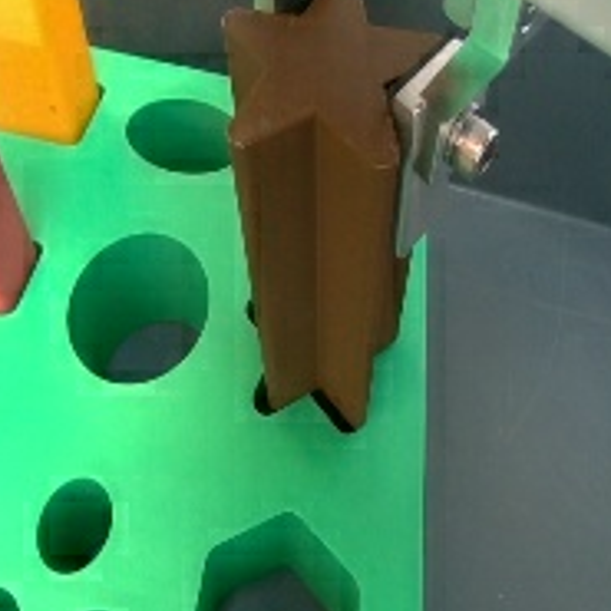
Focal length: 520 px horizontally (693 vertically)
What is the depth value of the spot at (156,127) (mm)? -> 261 millimeters or so.
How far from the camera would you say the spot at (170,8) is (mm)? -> Maybe 296 millimeters.
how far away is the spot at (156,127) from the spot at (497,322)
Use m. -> They're about 0.193 meters apart.
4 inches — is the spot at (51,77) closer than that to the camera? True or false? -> false
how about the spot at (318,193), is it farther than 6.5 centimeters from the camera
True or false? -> true
